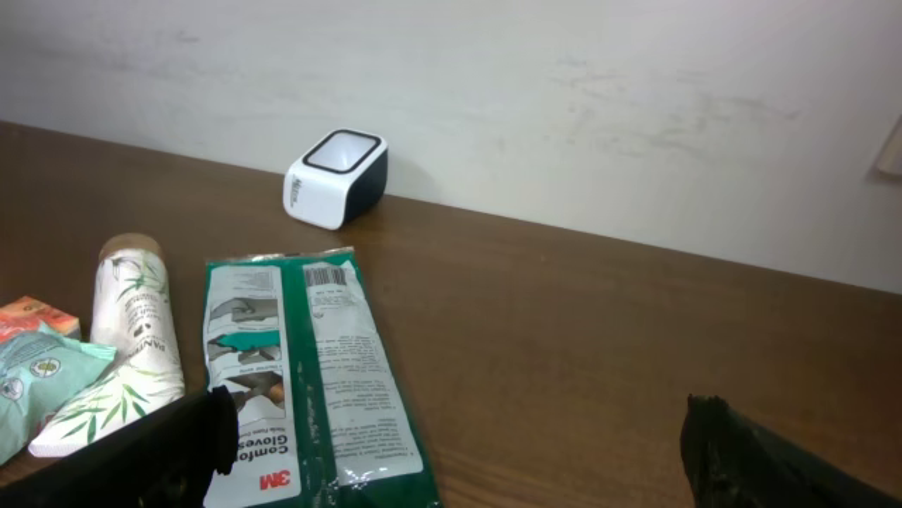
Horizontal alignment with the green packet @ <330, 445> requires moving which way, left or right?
I'd say left.
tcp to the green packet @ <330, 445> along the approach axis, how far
Around 126 millimeters forward.
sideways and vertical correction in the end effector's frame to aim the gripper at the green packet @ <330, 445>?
You'd move 70 millimeters left and 144 millimeters down.
